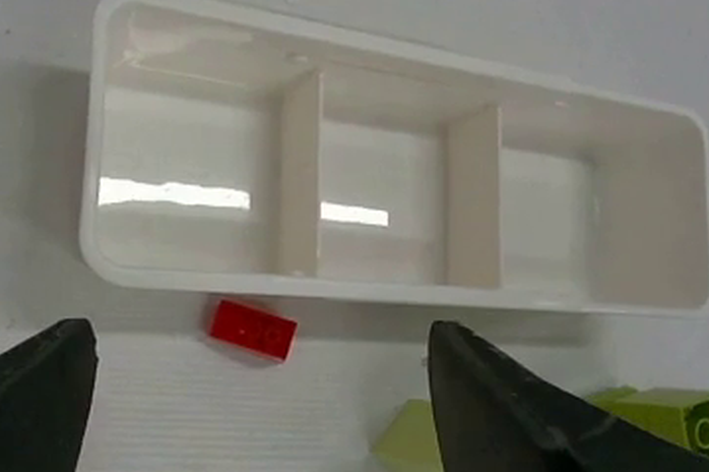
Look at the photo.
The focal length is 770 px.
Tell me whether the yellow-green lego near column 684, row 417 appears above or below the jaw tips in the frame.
Below.
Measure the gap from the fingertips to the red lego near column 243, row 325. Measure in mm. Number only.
156
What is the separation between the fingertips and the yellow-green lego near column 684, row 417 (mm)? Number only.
264
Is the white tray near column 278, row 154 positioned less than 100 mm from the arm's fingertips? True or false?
False.
